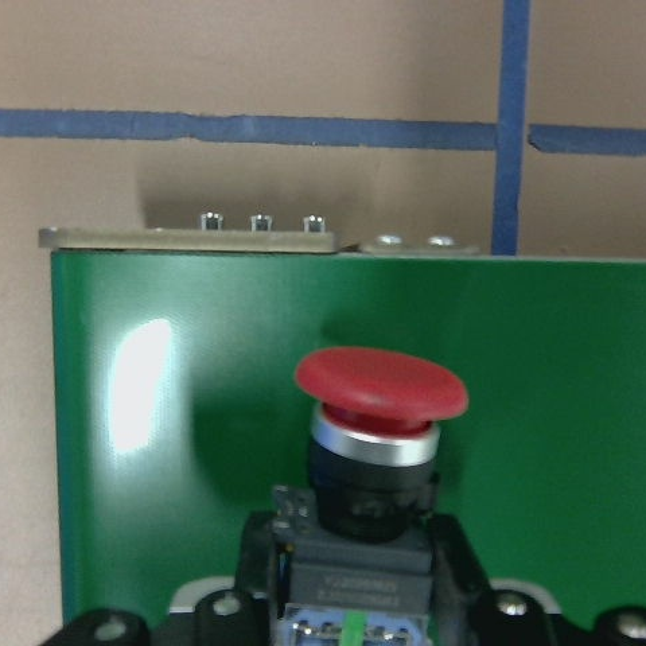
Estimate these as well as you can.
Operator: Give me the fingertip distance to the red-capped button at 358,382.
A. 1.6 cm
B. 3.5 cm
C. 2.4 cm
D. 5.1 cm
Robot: D
